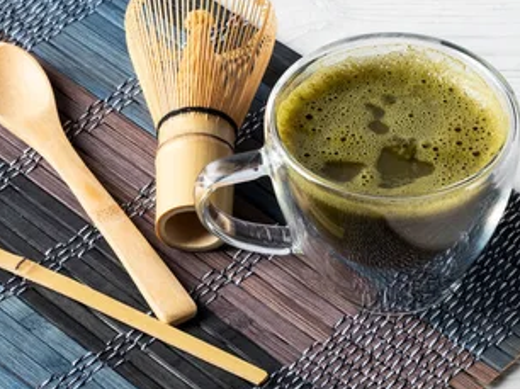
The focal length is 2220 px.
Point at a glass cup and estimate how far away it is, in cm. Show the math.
Position in the image: (373, 221)
Opposite edges: (199, 214), (512, 180)
Apparent size = √((512 - 199)² + (214 - 180)²) = 315 px
Physical size ≈ 10.0 cm
Distance from the camera = focal length × physical size / apparent size = 2220 × 10.0 / 315 = 70.5 cm
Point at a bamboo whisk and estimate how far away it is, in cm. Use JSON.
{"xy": [197, 80], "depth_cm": 76.4}
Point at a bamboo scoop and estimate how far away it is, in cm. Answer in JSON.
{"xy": [29, 267], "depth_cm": 73.9}
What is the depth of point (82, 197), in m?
0.763
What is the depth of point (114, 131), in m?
0.788
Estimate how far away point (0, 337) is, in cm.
72.4
